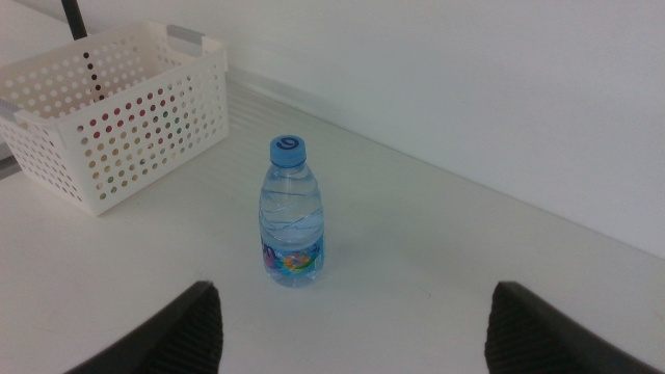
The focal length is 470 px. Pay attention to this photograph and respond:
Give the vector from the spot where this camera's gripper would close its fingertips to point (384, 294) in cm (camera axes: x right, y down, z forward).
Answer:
(5.0, 8.3, 38.5)

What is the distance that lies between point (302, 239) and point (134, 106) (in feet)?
0.89

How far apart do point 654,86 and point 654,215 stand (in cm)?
15.0

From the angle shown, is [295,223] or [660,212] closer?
[295,223]

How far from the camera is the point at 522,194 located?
2.030 ft

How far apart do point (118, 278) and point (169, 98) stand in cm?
22.7

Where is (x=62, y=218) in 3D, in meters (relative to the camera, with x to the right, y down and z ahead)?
(-0.341, 0.039, 0.598)

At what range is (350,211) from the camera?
0.61 m

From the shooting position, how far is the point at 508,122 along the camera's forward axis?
1.901 feet

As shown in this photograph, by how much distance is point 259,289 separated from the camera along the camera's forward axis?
510mm

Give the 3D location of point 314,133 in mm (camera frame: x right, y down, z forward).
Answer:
(-29, -87, 757)

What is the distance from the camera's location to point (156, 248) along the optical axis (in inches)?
21.97

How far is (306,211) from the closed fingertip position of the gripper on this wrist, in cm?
31.2

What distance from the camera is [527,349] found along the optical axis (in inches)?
3.85

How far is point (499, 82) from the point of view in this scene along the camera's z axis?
562 mm

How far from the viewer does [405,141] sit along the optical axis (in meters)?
0.70

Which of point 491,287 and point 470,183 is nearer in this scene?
point 491,287

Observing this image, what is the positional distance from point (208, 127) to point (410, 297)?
382 millimetres

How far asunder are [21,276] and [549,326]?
0.58 m

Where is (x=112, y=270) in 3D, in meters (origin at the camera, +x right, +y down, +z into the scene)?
(-0.247, 0.093, 0.532)

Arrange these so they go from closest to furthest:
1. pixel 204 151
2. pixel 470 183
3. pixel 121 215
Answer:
1. pixel 121 215
2. pixel 470 183
3. pixel 204 151

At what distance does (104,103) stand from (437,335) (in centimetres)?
42.4

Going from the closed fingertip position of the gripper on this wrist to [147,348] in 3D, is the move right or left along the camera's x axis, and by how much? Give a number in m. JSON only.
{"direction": "left", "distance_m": 0.039}

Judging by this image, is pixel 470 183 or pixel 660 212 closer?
pixel 660 212

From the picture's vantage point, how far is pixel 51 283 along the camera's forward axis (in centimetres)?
51.7

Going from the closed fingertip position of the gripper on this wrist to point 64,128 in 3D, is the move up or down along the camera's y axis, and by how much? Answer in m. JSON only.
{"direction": "up", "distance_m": 0.092}

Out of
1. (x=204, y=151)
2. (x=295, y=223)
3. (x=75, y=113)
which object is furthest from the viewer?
(x=204, y=151)
